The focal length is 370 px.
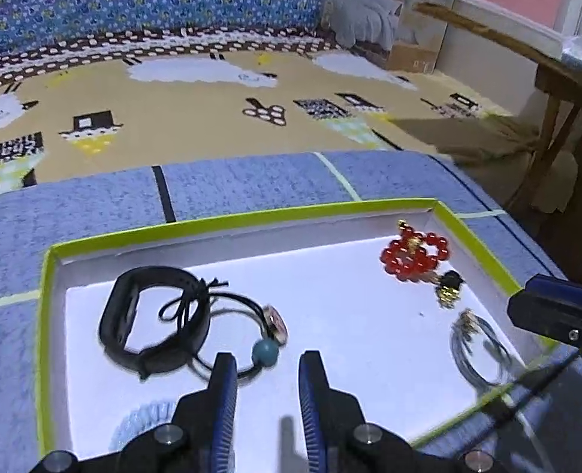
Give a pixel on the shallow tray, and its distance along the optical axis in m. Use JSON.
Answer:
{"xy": [50, 276], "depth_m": 0.163}

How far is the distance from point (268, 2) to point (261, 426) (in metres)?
1.41

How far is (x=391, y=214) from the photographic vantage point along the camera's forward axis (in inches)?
10.63

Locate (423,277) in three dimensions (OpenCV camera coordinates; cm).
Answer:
(9.5, 2.8, 25.0)

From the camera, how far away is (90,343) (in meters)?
0.17

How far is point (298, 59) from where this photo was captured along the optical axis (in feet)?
3.38

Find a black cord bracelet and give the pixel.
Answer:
(234,328)

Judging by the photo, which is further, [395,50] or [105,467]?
[395,50]

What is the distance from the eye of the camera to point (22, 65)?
0.75m

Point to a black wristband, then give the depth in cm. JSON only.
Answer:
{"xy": [152, 324], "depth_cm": 18.4}

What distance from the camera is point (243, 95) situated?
2.248 ft

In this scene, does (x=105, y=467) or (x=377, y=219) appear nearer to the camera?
(x=105, y=467)

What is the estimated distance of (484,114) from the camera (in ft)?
3.04

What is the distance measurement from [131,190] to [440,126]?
689mm

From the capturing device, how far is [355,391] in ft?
0.57

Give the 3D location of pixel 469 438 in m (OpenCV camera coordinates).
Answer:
(0.099, 0.105, 0.160)

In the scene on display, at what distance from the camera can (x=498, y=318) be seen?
230mm

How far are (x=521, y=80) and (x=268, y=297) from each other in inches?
50.76

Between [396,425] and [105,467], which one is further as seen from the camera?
[396,425]

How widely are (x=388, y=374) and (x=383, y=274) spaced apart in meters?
0.08

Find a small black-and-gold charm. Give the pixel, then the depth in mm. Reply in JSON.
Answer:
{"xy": [446, 283], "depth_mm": 235}

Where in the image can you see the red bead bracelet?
(414,253)
